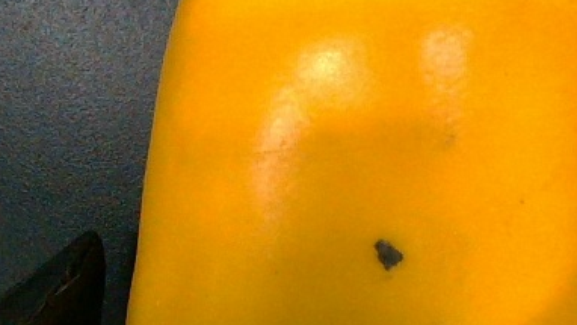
Prompt: In the wrist-mounted camera's picture, how far above or below the tool's aim does the mango appear in centimetres?
Response: Up: 3.9 cm

